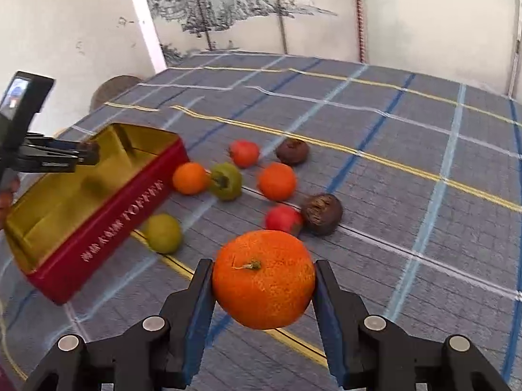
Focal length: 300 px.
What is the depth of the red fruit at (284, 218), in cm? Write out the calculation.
Real span ~ 3.0 cm
Opposite edges: (266, 214), (302, 222)
Apparent span = sqrt((302 - 266)**2 + (222 - 214)**2) = 37 px
Distance from the camera = focal length * real span / apparent span = 300 * 3.0 / 37 = 24.3 cm
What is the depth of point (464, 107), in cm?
38.3
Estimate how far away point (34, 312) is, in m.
0.225
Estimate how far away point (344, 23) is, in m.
0.848
